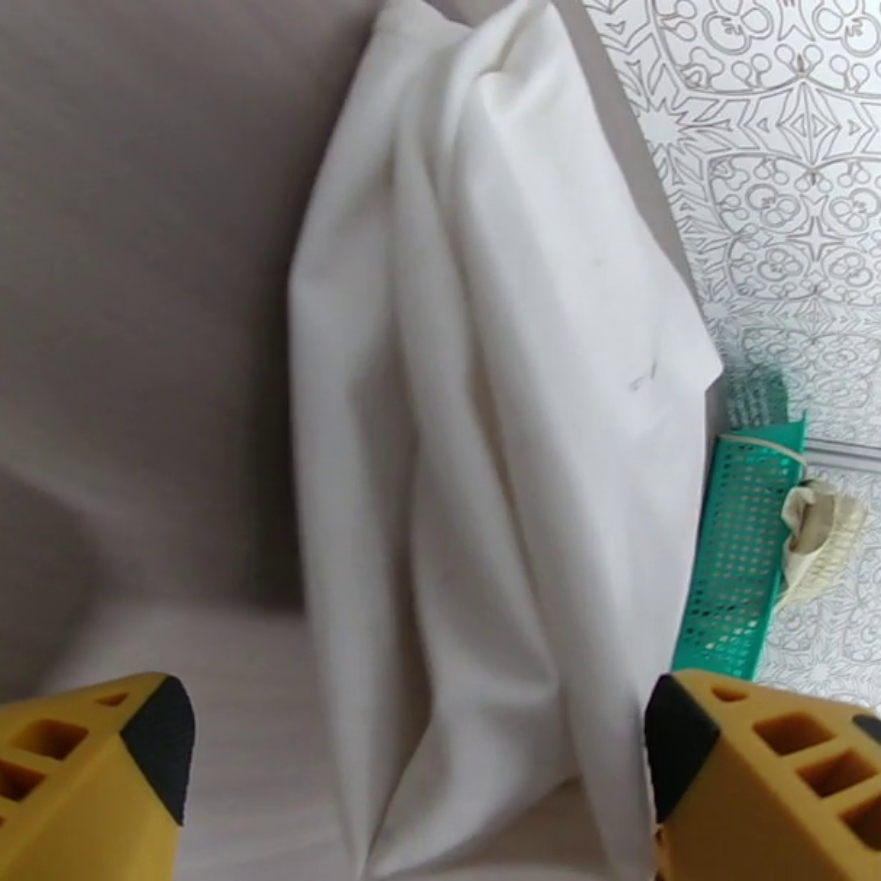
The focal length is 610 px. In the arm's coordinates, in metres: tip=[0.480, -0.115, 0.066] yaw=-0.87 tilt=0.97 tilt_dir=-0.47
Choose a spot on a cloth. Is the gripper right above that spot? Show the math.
Cloth: at (506, 368)
Spot straight below the gripper: (207, 633)
Gap right in the image ≈ 0.025 m
Gap up in the image ≈ 0.056 m
Image right, in the arm's axes = (cos(yaw), sin(yaw)) = (cos(-0.87), sin(-0.87)) = (0.645, -0.764)
Image up, in the arm's axes = (-sin(yaw), cos(yaw)) = (0.764, 0.645)
Move = gap right · image right + gap up · image up = 0.025 · (0.645, -0.764) + 0.056 · (0.764, 0.645) = (0.059, 0.017) m
New position = tip + move = (0.480, -0.115) + (0.059, 0.017) = (0.539, -0.098) m
Length of the move = √(0.059² + 0.017²) = 0.061 m
Lined up (within 0.02 m)? 0.061 ≥ 0.02, so no
